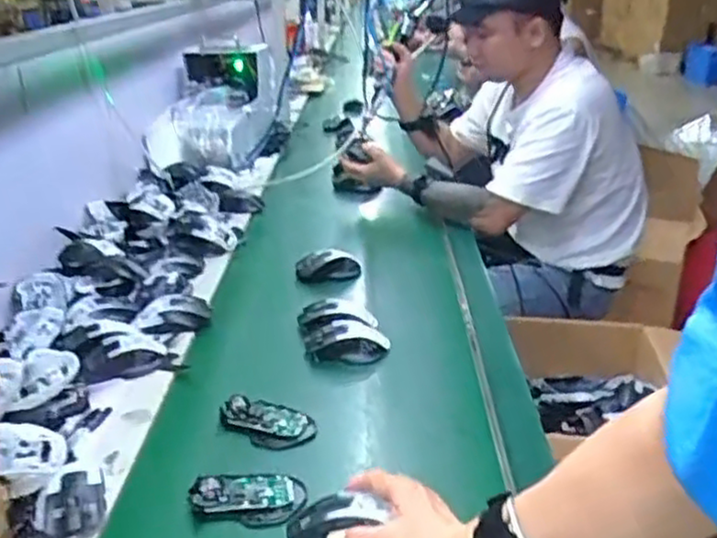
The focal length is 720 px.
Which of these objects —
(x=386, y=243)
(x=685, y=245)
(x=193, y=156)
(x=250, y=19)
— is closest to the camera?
(x=386, y=243)

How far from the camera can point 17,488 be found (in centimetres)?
71.0

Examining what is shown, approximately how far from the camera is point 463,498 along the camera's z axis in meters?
0.82

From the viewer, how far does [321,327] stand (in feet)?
3.32

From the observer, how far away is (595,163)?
1397 millimetres

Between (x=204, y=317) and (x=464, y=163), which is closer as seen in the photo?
(x=204, y=317)

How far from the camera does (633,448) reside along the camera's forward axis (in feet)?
1.44

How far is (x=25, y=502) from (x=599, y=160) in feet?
3.74

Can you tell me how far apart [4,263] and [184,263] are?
0.57 meters

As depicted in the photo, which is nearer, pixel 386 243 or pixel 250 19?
pixel 386 243

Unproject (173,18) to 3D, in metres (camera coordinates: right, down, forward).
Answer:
(-0.515, -0.698, 1.985)

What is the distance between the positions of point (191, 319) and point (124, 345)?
124 mm

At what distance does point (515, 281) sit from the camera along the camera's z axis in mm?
1513

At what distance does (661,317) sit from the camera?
2.27 m

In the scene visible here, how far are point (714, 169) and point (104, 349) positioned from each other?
2.28 metres

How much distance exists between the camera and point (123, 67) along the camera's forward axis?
162.3cm

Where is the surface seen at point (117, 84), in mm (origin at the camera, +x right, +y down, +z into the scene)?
(-544, -416, 1604)

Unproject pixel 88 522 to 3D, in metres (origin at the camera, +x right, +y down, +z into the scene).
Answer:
(-0.257, 0.242, 0.675)

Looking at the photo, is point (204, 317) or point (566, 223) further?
point (566, 223)

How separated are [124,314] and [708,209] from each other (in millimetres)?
1916

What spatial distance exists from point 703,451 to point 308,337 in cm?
77.0

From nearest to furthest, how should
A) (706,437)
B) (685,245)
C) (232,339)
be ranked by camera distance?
1. (706,437)
2. (232,339)
3. (685,245)

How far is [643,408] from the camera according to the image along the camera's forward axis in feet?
1.45
